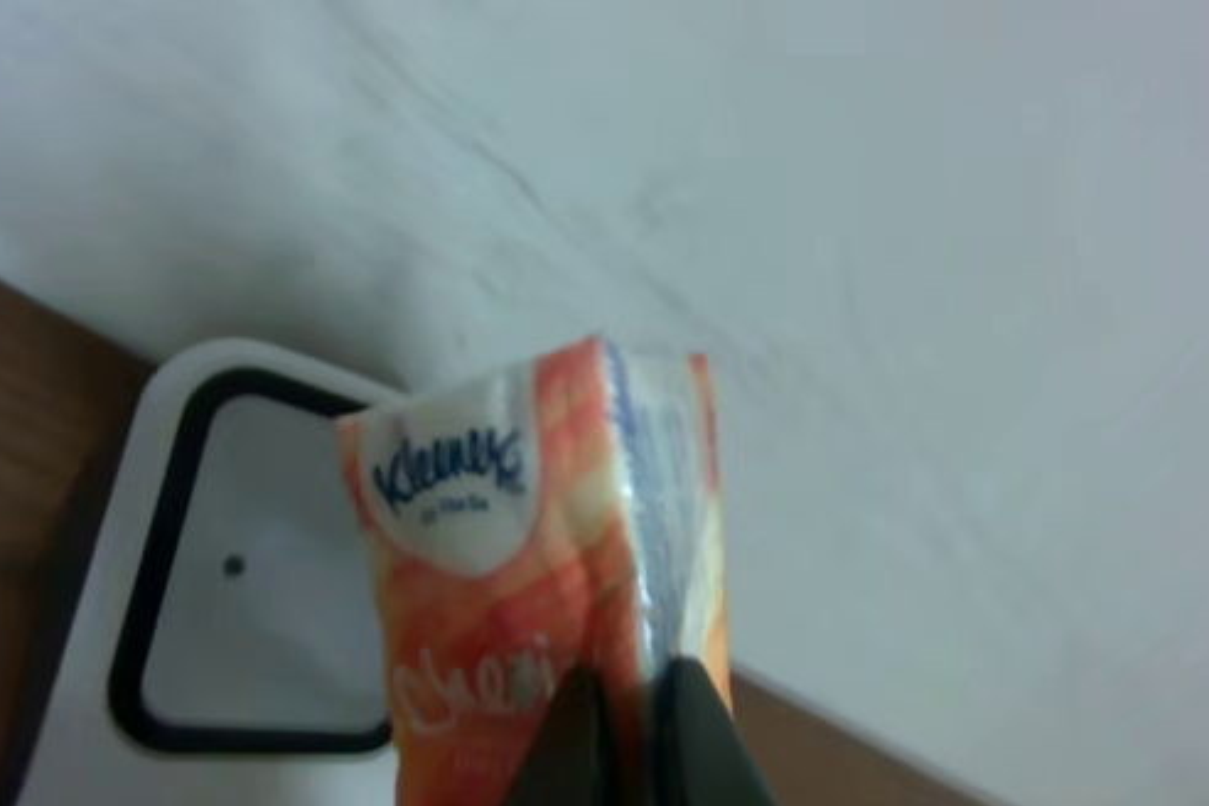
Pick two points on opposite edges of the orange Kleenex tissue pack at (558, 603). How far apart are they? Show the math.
Actual size ≈ 4.6 cm
Edge pixels: (383, 627), (724, 582)
Size in pixels = sqrt((724 - 383)^2 + (627 - 582)^2) = 344 px
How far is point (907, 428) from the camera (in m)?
0.281
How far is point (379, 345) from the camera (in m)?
0.267
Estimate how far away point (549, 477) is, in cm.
9.2
